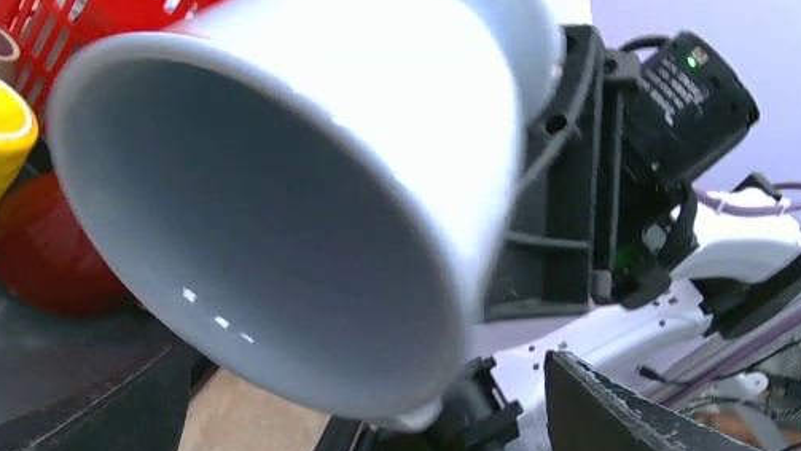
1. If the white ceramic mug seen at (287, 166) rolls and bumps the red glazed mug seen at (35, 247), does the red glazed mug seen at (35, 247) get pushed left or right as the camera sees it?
left
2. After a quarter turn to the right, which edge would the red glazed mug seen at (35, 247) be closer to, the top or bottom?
top
